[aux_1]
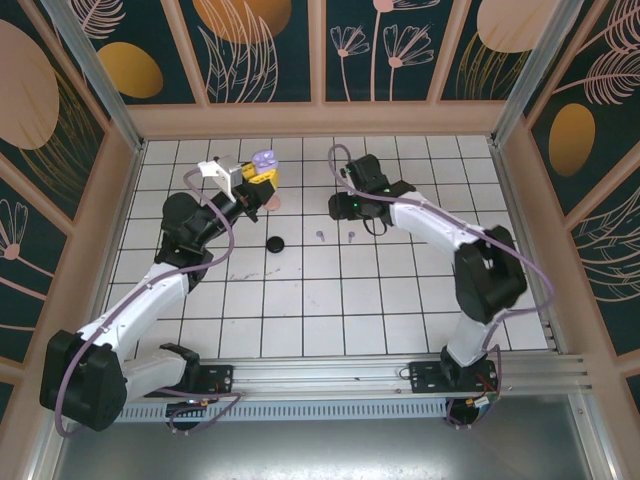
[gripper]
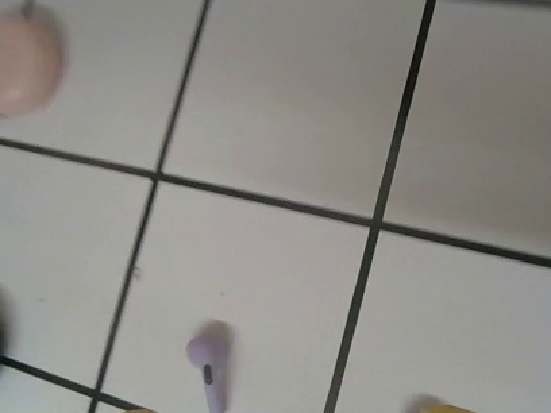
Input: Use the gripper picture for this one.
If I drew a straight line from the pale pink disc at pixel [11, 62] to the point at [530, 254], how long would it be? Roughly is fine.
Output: About 242 mm
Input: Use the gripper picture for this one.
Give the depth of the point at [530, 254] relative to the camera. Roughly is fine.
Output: About 195 mm
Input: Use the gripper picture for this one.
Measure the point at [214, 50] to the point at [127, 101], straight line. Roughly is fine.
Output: About 47 mm
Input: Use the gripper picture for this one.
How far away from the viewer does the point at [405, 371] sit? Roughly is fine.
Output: About 197 mm
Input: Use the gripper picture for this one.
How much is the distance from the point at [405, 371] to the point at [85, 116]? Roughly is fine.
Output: About 185 mm
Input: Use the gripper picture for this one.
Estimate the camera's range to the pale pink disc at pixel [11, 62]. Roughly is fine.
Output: About 254 mm
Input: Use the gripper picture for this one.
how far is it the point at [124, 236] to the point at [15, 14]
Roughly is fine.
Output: About 136 mm
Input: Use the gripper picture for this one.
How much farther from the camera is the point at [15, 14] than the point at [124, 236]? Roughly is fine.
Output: About 40 mm
